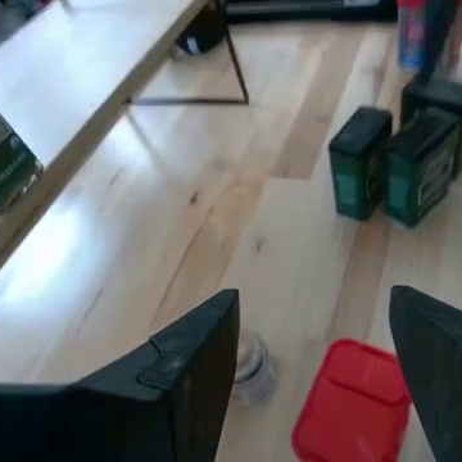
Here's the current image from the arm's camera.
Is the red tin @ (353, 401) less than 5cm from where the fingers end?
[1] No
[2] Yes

1

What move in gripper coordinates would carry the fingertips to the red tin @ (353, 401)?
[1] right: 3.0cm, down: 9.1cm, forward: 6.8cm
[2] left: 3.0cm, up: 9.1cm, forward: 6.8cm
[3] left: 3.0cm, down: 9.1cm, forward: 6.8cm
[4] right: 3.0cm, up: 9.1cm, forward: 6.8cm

1

